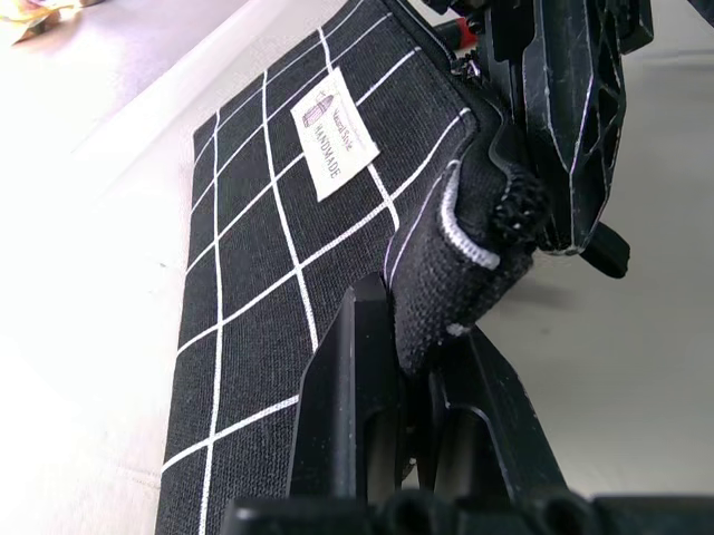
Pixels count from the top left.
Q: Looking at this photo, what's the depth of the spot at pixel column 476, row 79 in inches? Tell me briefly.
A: 4.6in from the camera.
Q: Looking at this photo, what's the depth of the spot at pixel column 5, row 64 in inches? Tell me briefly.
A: Depth: 15.2in.
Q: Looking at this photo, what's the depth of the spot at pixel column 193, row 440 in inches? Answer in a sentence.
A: Its depth is about 5.1in.
